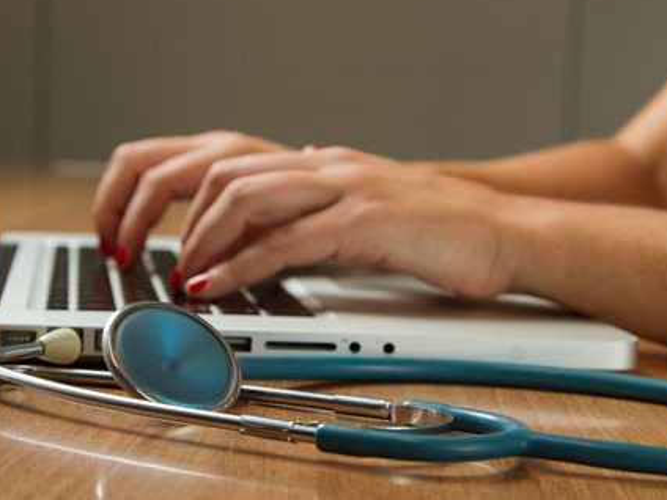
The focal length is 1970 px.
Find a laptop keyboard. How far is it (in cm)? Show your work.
Location: (148, 291)
Edges: (54, 275), (312, 313)
Apparent size = sqrt((312 - 54)^2 + (313 - 275)^2) = 261 px
True size ≈ 10.0 cm
Distance from the camera = focal length * true size / apparent size = 1970 * 10.0 / 261 = 75.5 cm
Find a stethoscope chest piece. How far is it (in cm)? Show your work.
Location: (170, 357)
Edges: (106, 326), (239, 389)
Apparent size = sqrt((239 - 106)^2 + (389 - 326)^2) = 147 px
True size ≈ 4.3 cm
Distance from the camera = focal length * true size / apparent size = 1970 * 4.3 / 147 = 57.6 cm
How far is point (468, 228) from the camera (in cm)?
73.2
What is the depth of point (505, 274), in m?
0.734
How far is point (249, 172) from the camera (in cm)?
73.9
